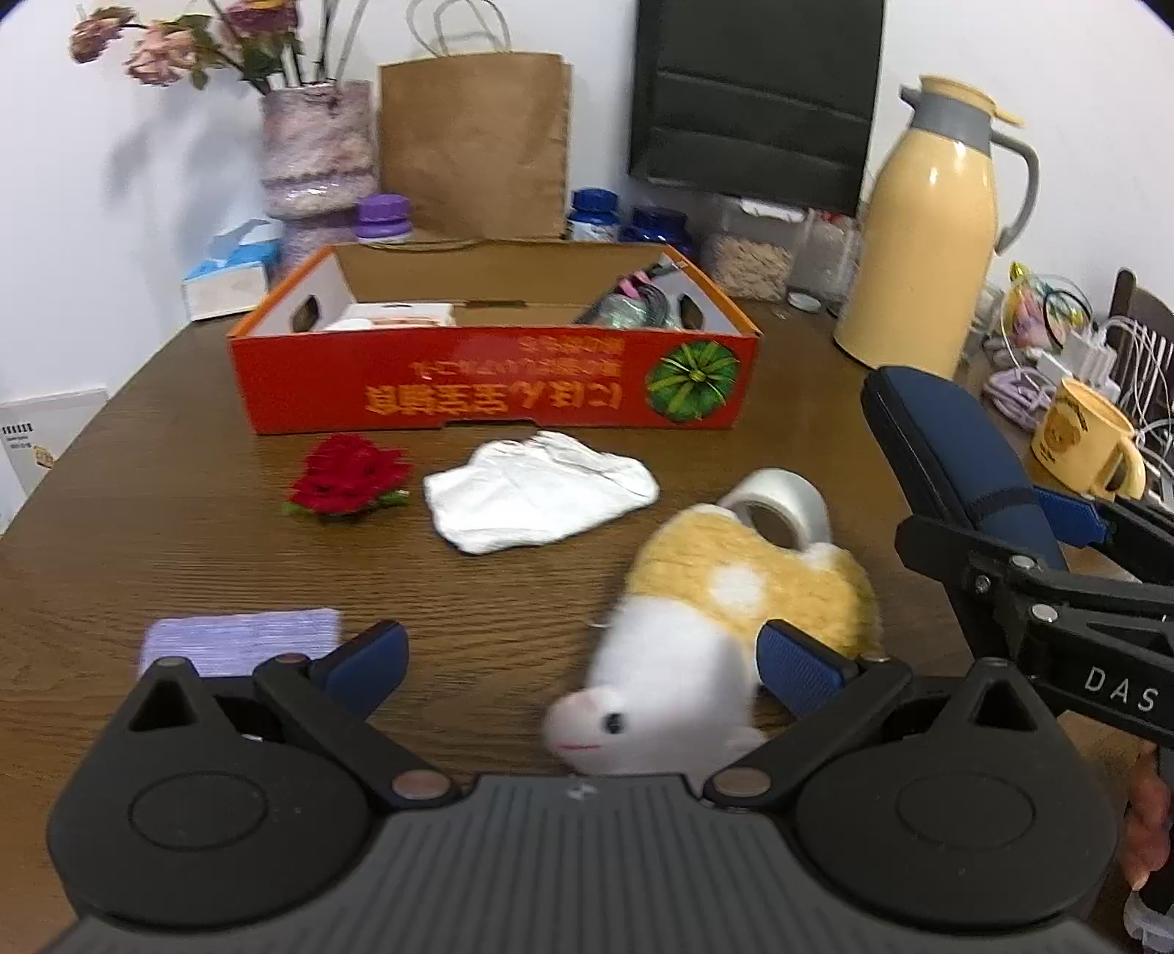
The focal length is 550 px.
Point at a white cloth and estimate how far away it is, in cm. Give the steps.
Position in the image: (536, 492)
Opposite edges: (430, 510), (645, 468)
Size in the image = √((645 − 430)² + (510 − 468)²) = 219 px
True size ≈ 11.5 cm
Depth = focal length × true size ÷ size in the image = 550 × 11.5 ÷ 219 = 28.9 cm
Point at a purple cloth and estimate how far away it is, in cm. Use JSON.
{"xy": [242, 638], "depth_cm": 19.1}
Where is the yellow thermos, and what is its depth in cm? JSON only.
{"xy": [932, 227], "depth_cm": 37.3}
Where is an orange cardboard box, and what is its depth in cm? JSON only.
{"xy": [491, 381], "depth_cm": 30.9}
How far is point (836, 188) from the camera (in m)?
0.495
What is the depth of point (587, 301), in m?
0.509
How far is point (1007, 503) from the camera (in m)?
0.133
